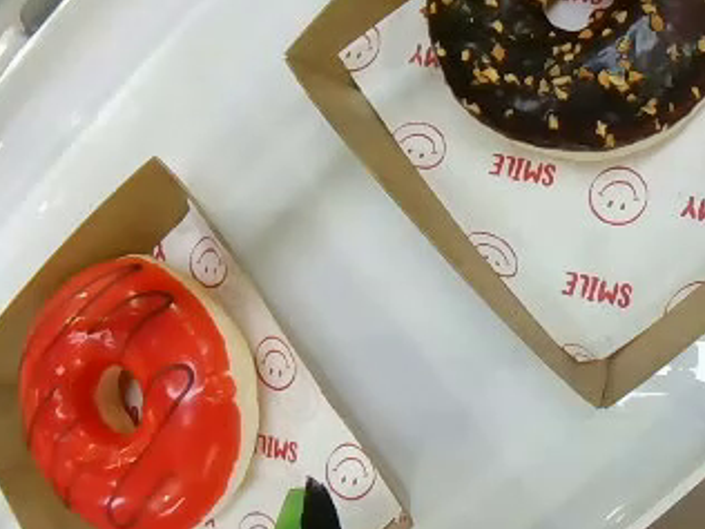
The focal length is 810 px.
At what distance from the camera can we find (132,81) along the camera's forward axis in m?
0.302

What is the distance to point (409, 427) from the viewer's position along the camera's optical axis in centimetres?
25.1

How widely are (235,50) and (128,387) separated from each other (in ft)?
0.409

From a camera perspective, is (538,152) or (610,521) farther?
(538,152)

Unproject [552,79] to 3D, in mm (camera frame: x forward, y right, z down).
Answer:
(208, 53, -49)

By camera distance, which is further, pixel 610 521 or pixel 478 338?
pixel 478 338

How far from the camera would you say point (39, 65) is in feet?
1.024

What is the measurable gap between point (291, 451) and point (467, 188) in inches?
4.01

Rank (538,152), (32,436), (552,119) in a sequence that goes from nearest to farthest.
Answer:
(552,119)
(538,152)
(32,436)

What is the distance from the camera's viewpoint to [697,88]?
201mm

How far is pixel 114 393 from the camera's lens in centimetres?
27.1

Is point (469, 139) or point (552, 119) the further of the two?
point (469, 139)

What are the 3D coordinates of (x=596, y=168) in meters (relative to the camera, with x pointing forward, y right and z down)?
(0.235, 0.073, -0.029)

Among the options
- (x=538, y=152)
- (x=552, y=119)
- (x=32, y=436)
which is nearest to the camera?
(x=552, y=119)

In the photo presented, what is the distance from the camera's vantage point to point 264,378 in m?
0.260

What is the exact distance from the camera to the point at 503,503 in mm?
239

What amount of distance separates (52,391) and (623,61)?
0.688ft

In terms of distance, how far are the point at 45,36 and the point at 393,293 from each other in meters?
0.180

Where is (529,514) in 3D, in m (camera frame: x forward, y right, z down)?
(0.235, 0.052, 0.077)

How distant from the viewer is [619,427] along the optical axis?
0.227 metres

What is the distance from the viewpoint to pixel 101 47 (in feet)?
1.004

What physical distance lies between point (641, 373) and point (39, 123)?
9.86 inches

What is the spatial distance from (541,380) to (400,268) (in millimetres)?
56
